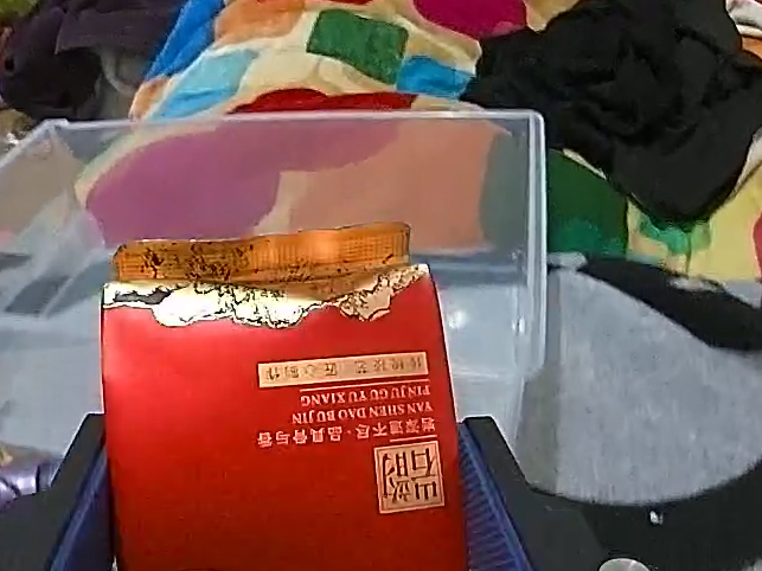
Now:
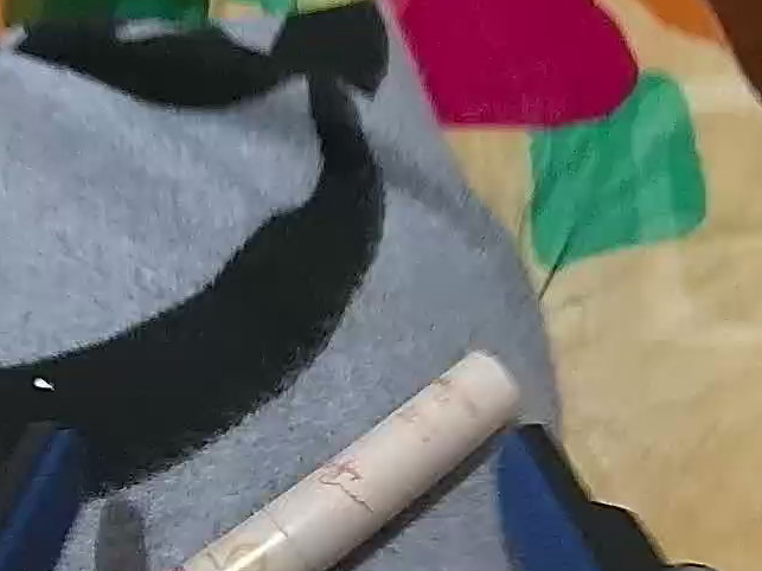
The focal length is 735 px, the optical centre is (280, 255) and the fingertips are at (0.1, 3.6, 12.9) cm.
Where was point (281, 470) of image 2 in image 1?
out of view
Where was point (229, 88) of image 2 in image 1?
[747, 337]
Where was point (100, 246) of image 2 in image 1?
[676, 432]
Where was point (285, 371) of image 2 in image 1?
out of view
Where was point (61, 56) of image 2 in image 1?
[635, 292]
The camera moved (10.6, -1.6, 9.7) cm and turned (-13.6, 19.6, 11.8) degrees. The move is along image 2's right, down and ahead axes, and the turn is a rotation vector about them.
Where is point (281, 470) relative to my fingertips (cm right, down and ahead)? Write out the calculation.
Match in image 1: out of view, so can't triangulate
Depth: about 13.8 cm
Right of the camera: about 0.0 cm
Down from the camera: about 4.2 cm
From the fingertips = (right, down, depth) - fingertips = (0.0, 4.2, 13.8) - (0.1, 3.6, 12.9) = (-0.1, 0.6, 0.9) cm
Would closing now pinch that exact spot? maybe
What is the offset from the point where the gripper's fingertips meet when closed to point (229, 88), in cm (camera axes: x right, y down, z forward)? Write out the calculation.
Match in image 1: (747, 337)
Lens distortion: too large to triangulate
Depth: about 19.9 cm
Right of the camera = (x - centre x) * depth / focal length = (229 - 280) * 19.9 / 735 = -1.4 cm
Down from the camera = (y - centre y) * depth / focal length = (88 - 255) * 19.9 / 735 = -4.5 cm
From the fingertips = (right, down, depth) - fingertips = (-1.4, -4.5, 19.9) - (0.1, 3.6, 12.9) = (-1.5, -8.1, 7.0) cm
Would closing now pinch that exact spot? no
